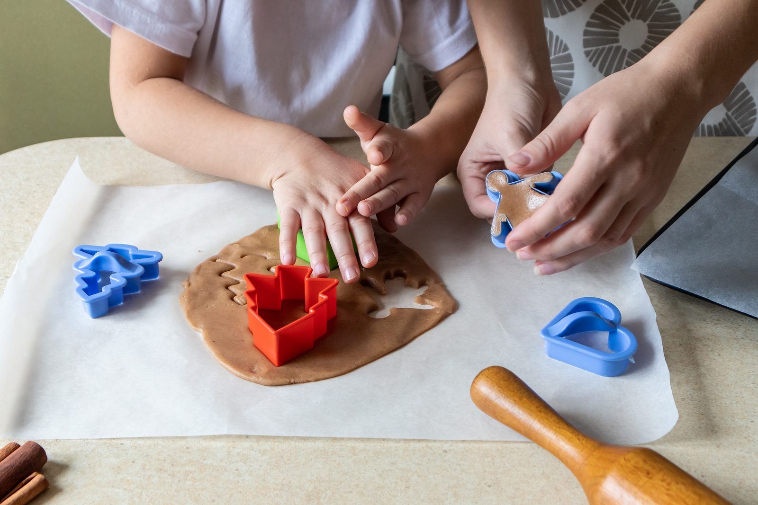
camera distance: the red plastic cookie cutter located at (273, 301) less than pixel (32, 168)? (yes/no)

Yes

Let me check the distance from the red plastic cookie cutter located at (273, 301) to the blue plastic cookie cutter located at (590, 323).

202 millimeters

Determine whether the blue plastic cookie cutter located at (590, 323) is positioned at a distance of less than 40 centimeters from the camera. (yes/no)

No

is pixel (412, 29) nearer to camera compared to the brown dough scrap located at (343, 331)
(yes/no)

No

